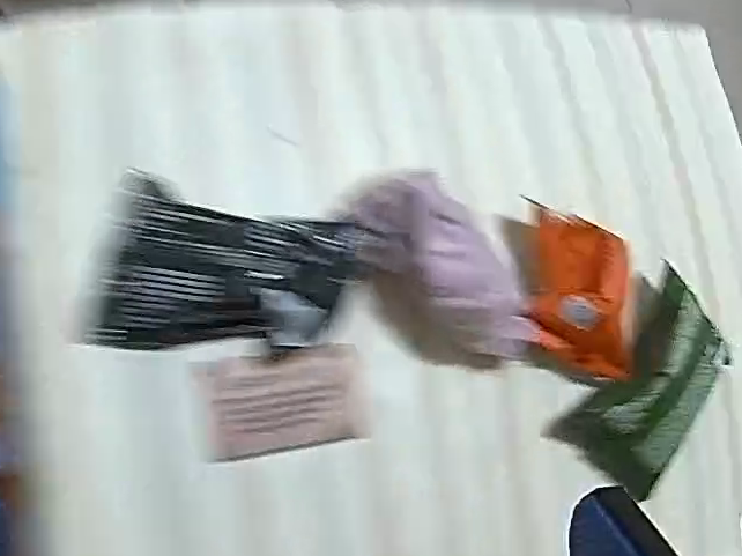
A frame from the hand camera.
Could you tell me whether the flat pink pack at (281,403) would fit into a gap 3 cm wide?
No

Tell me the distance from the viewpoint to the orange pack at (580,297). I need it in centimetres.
35 cm

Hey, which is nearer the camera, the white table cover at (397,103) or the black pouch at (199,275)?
The black pouch

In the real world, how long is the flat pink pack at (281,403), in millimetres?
77 mm

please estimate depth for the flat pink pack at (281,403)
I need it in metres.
0.33 m

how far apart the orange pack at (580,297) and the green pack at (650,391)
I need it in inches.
3 in

